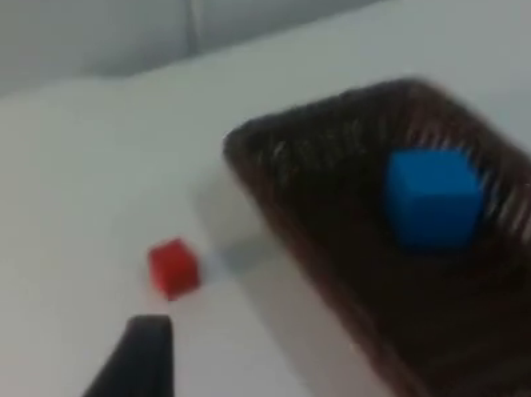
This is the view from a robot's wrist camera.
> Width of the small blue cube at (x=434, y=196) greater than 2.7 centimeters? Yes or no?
yes
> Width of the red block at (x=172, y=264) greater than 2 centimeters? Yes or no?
yes
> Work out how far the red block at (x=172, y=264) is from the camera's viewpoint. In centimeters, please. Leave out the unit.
56.9
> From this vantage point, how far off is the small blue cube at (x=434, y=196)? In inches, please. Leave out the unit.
21.7
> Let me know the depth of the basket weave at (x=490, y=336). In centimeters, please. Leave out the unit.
52.6
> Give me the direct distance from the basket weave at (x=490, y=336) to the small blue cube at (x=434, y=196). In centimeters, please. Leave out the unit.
9.5
